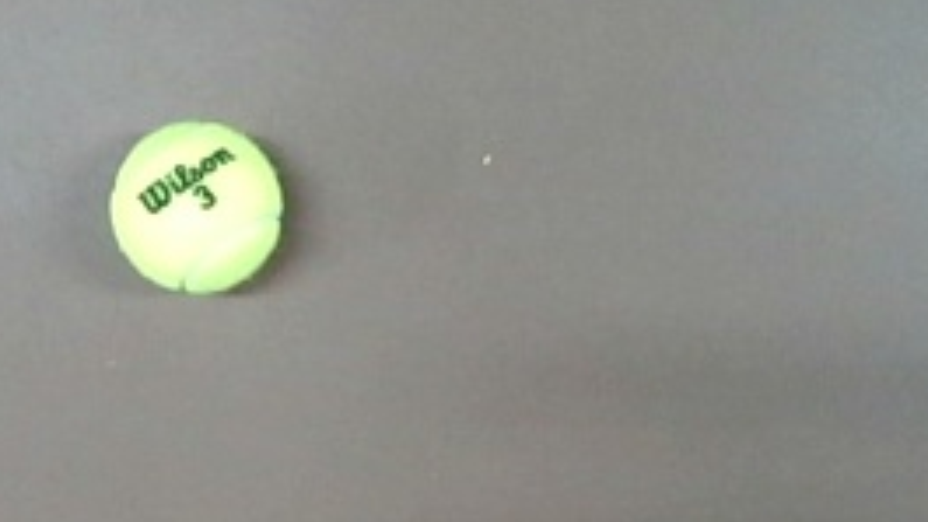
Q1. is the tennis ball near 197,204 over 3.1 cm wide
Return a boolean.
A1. true

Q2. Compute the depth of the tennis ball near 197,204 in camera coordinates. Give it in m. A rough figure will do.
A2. 0.52

